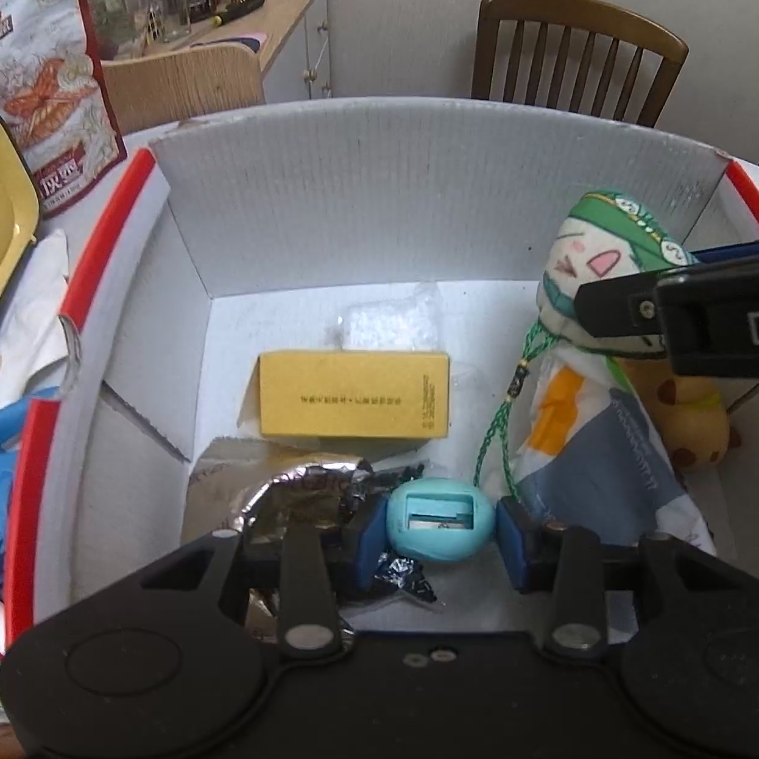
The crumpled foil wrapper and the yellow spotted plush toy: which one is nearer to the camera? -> The crumpled foil wrapper
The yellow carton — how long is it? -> 2.7 inches
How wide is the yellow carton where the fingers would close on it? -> 1.2 inches
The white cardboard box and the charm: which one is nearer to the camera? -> The charm
